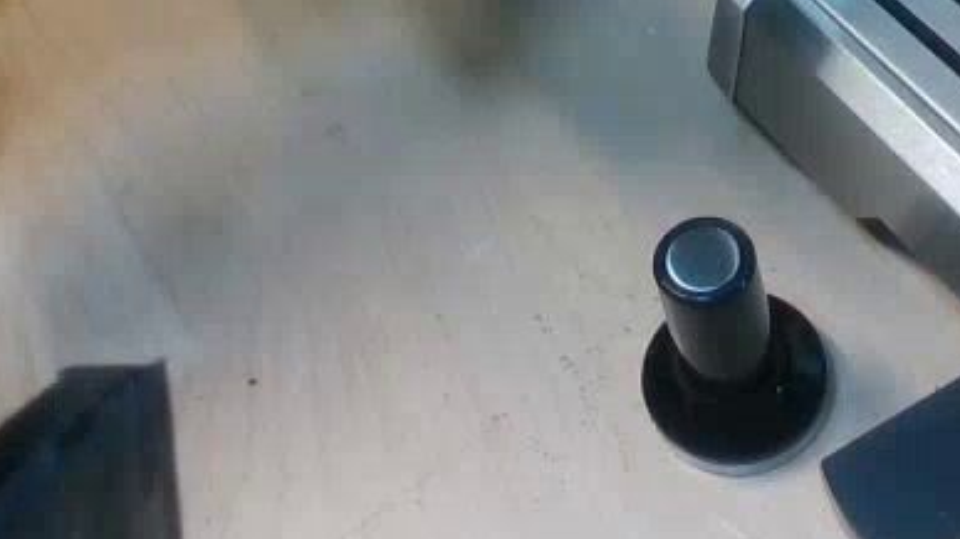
the black knob at pixel <736, 379> span across:
46 millimeters.
the black knob at pixel <736, 379> camera distance:
387 millimeters.
